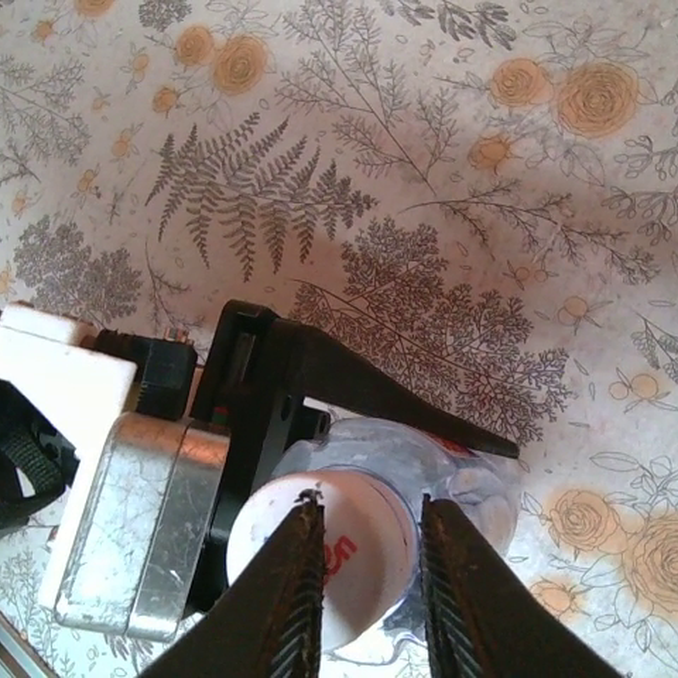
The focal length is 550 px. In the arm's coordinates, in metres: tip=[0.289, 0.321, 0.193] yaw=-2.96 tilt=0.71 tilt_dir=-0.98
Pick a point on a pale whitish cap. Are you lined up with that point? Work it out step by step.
Pale whitish cap: at (369, 526)
Going straight down, the gripper lands at: (375, 528)
Offset right in the picture ≈ 0.001 m
Offset up in the picture ≈ 0.002 m
Picture right, in the arm's axes = (cos(yaw), sin(yaw)) = (cos(-2.96), sin(-2.96)) = (-0.984, -0.181)
Picture up, in the arm's axes = (-sin(yaw), cos(yaw)) = (0.181, -0.984)
Move = offset right × picture right + offset up × picture up = 0.001 × (-0.984, -0.181) + 0.002 × (0.181, -0.984) = (-0.001, -0.002) m
Target = tip + move = (0.289, 0.321) + (-0.001, -0.002) = (0.288, 0.319) m
Length of the move = √((-0.001)² + (-0.002)²) = 0.002 m
Lined up (within 0.02 m)? 0.002 < 0.02, so yes
